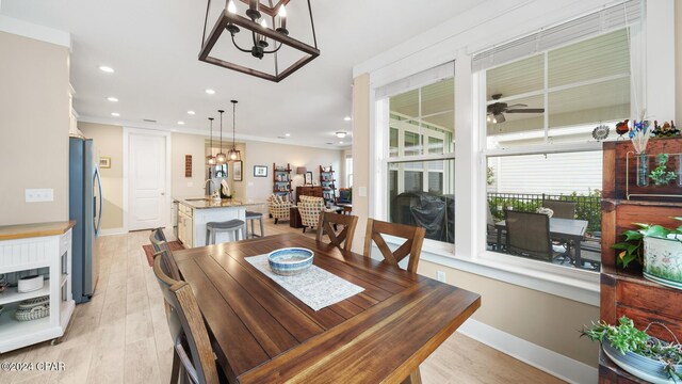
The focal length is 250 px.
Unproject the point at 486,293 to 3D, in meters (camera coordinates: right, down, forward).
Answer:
(1.13, 0.79, 1.95)

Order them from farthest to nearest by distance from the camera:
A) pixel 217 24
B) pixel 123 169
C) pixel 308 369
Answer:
1. pixel 123 169
2. pixel 217 24
3. pixel 308 369

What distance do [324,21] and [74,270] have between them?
11.2 ft

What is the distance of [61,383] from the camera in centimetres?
158

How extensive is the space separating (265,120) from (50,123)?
366 centimetres

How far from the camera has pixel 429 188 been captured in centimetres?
253

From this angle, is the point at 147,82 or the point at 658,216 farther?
the point at 147,82

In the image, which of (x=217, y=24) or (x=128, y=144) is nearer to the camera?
(x=217, y=24)

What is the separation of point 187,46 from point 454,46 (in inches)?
102

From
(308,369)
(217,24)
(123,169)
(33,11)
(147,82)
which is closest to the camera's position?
(308,369)

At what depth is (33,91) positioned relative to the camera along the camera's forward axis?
218 centimetres

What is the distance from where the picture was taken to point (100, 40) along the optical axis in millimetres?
2449

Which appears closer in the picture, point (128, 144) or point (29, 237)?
point (29, 237)

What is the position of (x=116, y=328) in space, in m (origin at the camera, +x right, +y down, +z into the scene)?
(-1.93, 1.17, 2.17)

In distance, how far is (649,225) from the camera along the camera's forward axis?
1.08 metres

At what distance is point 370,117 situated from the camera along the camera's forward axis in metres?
2.80

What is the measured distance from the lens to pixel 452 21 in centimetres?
210

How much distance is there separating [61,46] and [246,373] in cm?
337

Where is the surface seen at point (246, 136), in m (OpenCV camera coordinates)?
(-2.79, -1.65, 7.43)

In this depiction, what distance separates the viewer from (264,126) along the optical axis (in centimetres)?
629

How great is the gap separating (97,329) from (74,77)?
10.8 ft

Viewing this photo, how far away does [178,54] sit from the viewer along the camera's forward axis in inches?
108

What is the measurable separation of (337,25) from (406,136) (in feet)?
4.02
